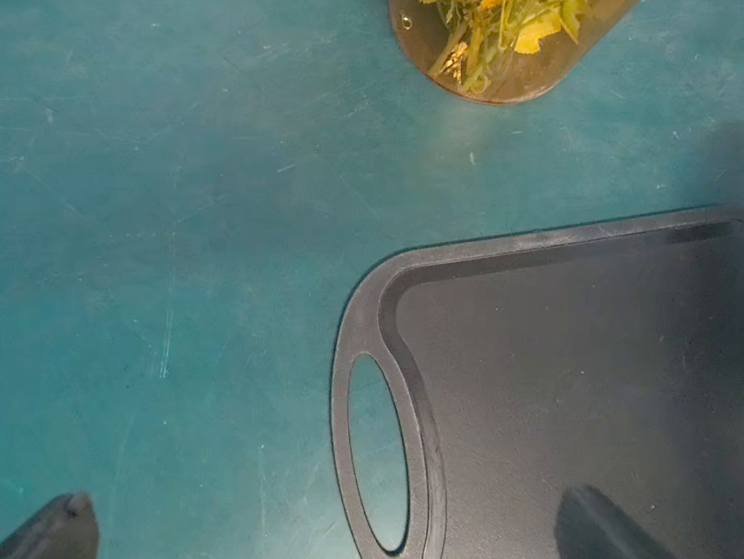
Give the straight-line distance between the black cutting board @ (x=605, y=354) and the tool tip. Answer in a sentence. Answer: The fingertips are 25.2 centimetres from the black cutting board.
